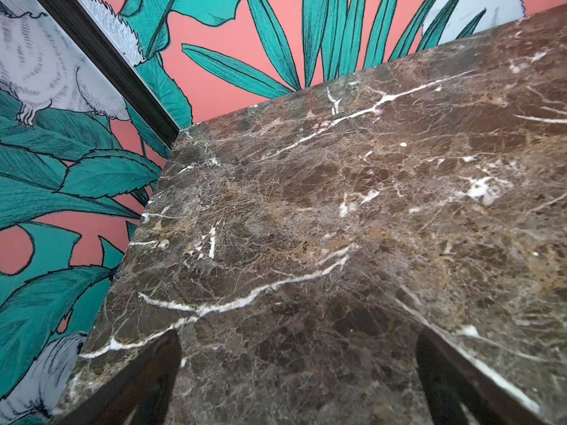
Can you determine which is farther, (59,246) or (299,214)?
(59,246)

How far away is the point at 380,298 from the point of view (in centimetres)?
18.3

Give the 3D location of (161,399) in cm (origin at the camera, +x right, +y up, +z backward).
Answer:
(-4.1, -6.0, -8.6)

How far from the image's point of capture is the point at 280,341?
194 millimetres

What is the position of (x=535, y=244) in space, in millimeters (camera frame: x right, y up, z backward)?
(184, -22, -162)

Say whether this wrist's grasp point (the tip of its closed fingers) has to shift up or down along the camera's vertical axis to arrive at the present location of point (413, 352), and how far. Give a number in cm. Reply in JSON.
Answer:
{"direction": "down", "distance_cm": 4.0}

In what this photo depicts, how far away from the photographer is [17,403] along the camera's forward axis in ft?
0.841

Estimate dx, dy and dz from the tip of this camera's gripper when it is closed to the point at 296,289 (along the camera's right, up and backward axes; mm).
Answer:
(7, -15, -117)

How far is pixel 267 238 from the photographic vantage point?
0.254 m

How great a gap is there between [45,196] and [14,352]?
155 mm

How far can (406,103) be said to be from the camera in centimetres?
29.0

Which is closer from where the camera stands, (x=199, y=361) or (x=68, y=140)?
(x=199, y=361)

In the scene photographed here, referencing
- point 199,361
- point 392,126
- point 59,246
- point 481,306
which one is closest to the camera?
point 481,306

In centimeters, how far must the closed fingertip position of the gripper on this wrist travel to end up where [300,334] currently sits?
10.5

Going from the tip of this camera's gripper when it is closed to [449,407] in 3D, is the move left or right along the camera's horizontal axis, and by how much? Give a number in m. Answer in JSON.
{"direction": "right", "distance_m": 0.051}

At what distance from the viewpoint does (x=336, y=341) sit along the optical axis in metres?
0.179

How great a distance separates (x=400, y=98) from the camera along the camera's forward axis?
0.298m

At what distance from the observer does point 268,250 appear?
0.801ft

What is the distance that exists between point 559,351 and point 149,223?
40.0 cm

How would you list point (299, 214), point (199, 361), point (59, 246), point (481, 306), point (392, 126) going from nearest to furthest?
point (481, 306)
point (199, 361)
point (299, 214)
point (392, 126)
point (59, 246)

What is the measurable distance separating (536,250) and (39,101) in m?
0.524

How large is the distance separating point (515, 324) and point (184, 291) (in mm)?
271

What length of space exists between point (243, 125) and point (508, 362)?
0.394 metres

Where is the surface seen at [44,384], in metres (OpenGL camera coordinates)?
(-0.255, -0.172, -0.276)

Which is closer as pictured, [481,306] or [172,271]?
[481,306]

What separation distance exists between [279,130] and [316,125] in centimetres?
5.8

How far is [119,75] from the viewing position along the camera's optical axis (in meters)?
0.394
